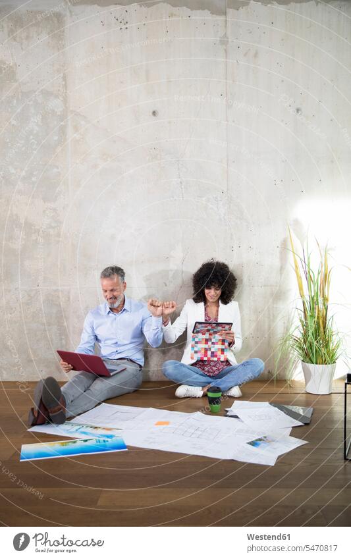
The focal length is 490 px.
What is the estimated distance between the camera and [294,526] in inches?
63.4

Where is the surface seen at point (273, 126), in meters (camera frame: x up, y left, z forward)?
(1.17, -0.75, 3.78)

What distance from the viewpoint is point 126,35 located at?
12.1 feet

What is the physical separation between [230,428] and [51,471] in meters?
0.93

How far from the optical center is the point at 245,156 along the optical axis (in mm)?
3795

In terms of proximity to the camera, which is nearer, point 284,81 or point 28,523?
point 28,523

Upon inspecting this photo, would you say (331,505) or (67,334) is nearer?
(331,505)

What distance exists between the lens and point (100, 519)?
1677mm

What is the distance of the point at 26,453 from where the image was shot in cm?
228

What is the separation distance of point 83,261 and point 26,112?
1.22 metres

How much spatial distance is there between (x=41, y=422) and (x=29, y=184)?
1918 mm

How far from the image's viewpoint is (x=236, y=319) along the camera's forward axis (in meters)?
3.57

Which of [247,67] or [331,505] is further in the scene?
[247,67]

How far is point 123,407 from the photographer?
118 inches

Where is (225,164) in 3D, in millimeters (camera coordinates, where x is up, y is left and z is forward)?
(886, -387, 3797)

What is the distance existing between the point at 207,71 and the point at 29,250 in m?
1.94

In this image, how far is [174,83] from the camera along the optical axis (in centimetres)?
374

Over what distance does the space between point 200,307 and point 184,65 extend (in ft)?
6.02

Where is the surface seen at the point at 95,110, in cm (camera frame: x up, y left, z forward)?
(129, 62, 376)

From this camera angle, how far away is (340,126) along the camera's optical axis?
3.79m

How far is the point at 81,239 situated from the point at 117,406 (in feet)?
4.57
